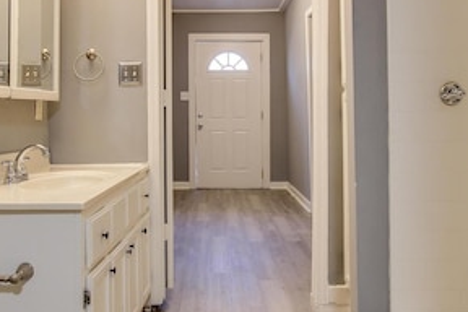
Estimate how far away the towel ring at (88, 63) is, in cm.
224.8
